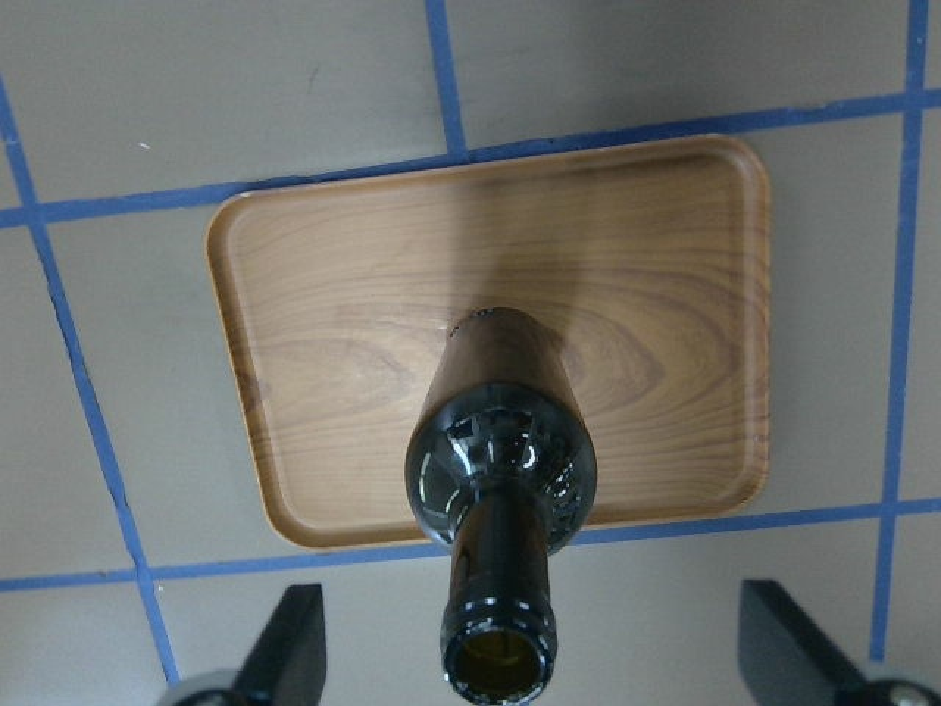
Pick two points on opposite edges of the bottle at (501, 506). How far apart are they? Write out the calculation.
True size ≈ 6.4 cm
Edges: (420, 523), (594, 487)
Size in the image = sqrt((594 - 420)^2 + (523 - 487)^2) = 178 px
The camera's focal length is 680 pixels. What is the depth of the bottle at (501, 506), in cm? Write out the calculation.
Distance from the camera = focal length * true size / size in the image = 680 * 6.4 / 178 = 24.4 cm
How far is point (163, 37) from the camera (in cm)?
35.6
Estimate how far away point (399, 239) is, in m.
0.384
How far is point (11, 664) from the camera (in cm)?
47.7
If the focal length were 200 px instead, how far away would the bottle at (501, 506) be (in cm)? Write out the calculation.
Distance from the camera = focal length * true size / size in the image = 200 * 6.4 / 178 = 7.2 cm
